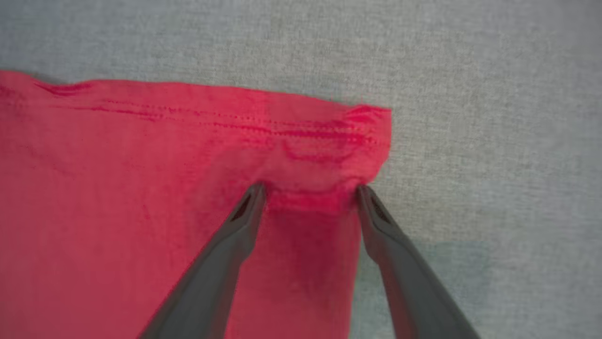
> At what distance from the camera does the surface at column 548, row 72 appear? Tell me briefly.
10.6 cm or so.
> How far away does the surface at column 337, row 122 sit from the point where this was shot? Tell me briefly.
10.6 cm or so.
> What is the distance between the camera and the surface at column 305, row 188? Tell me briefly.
Around 10.8 cm.
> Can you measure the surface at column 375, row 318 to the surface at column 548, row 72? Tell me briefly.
About 14.7 cm.
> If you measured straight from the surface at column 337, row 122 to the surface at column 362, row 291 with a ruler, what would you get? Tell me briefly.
Best guess: 8.1 cm.
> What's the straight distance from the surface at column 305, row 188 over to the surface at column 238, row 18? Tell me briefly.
Just about 8.6 cm.
